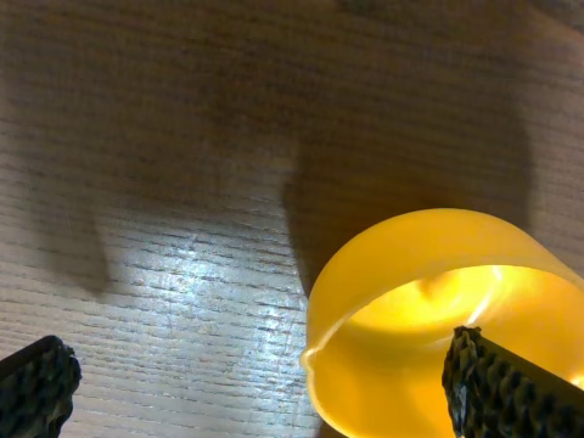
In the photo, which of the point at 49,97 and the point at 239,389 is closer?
the point at 49,97

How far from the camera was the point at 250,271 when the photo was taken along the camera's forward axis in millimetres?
110

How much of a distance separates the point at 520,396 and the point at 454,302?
0.041 m

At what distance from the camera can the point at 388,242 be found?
0.286ft

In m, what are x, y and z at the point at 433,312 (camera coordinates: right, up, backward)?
(0.041, -0.027, -0.118)

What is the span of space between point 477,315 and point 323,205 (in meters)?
0.056

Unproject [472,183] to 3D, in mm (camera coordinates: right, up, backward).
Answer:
(47, 9, -107)

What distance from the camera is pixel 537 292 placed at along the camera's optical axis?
0.100 m

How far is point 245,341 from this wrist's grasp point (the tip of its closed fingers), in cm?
2.5

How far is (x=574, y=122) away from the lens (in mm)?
103

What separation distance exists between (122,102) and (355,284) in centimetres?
6.6

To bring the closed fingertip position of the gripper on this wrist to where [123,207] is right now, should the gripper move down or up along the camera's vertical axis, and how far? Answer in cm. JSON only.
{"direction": "up", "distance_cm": 3.7}

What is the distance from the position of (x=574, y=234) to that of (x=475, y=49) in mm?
62

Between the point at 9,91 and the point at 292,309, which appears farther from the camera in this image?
the point at 292,309

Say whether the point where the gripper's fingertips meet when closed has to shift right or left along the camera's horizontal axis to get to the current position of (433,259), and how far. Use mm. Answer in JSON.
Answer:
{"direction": "right", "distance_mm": 35}

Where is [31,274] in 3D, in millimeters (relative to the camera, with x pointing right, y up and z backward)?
(-71, -15, -102)

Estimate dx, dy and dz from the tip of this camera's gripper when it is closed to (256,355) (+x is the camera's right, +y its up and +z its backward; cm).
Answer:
(-0.3, -0.8, -2.7)

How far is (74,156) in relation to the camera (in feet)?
0.301

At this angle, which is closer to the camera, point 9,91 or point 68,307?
point 9,91

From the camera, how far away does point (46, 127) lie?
88 mm

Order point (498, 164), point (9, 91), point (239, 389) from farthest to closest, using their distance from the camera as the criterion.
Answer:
point (239, 389) → point (498, 164) → point (9, 91)

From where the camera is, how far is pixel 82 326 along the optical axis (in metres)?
0.111

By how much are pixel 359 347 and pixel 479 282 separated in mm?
38

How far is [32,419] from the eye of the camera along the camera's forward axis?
77 mm

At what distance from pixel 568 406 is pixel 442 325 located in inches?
2.10

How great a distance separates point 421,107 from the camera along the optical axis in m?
0.098

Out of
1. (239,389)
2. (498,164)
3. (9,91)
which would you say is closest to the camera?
(9,91)
